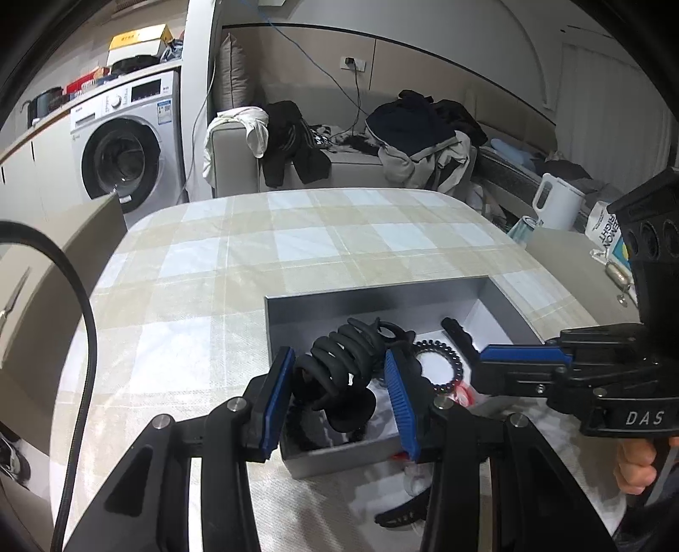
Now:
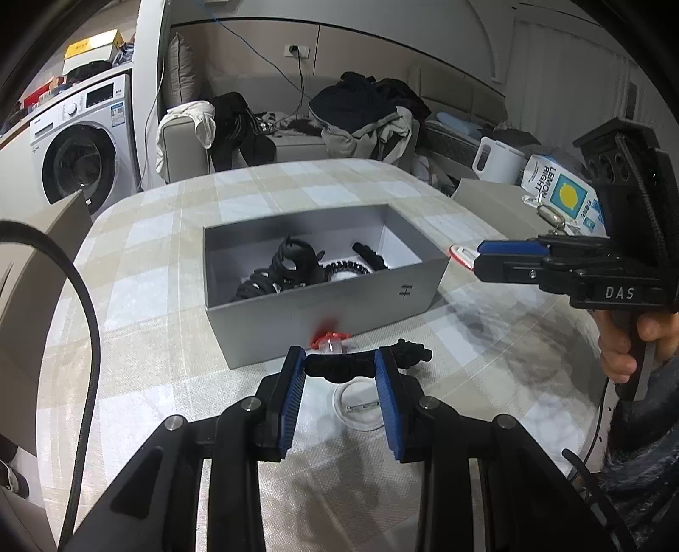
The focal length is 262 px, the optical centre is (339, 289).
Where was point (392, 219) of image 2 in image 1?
[487, 292]
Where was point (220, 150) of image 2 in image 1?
[271, 160]
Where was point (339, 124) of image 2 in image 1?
[397, 145]
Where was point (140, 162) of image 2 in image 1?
[186, 163]
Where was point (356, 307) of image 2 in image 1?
hidden
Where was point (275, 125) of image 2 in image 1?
[330, 140]
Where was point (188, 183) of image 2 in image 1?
[237, 201]
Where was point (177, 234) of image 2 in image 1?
[223, 270]
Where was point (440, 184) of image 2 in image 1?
[492, 215]
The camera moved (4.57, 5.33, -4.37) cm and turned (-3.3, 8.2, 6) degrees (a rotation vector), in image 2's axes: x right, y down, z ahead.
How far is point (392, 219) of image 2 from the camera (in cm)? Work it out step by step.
Same point in image 1: (487, 292)
Lens distortion: too large to triangulate
Estimated depth: about 26.2 cm
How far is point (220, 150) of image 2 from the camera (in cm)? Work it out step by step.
Same point in image 1: (271, 160)
Lens distortion: too large to triangulate
Estimated depth: about 88.5 cm
